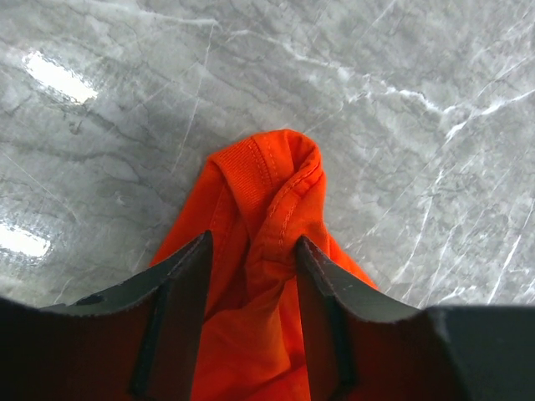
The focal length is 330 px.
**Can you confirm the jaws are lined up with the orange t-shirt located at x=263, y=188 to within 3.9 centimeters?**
Yes.

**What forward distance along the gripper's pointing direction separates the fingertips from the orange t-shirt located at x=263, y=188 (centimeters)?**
1.8 centimeters.

